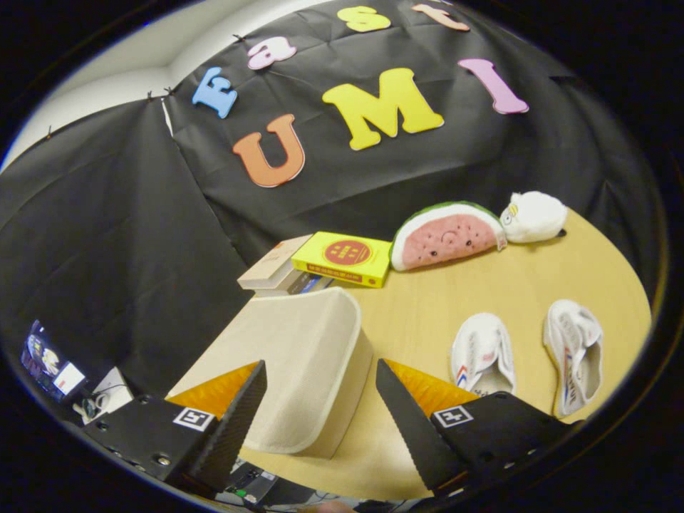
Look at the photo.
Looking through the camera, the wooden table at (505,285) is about 0.393 metres away.
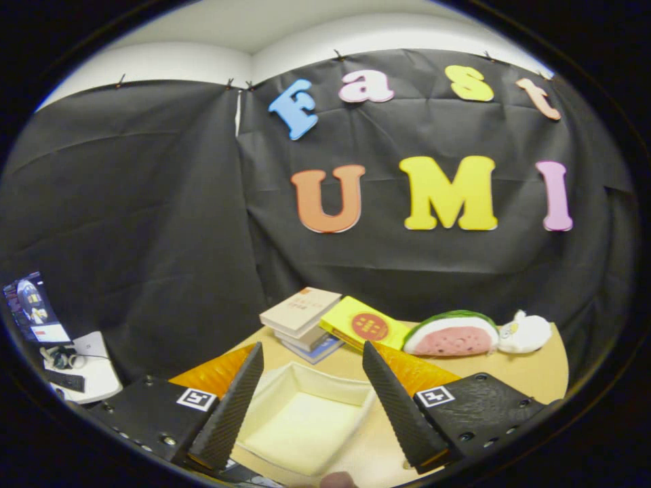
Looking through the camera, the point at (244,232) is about 1.024 metres away.
